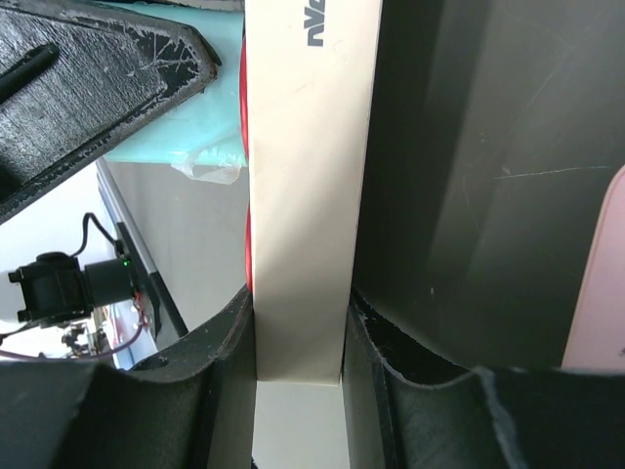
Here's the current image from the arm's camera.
camera-to-point 74,37 distance (cm): 8.7
point 356,63 camera distance (cm): 8.4
camera-to-point 400,246 distance (cm): 12.7
point 518,364 camera depth (cm): 10.1
point 544,175 depth estimate (cm): 8.6
point 526,359 depth estimate (cm): 9.8
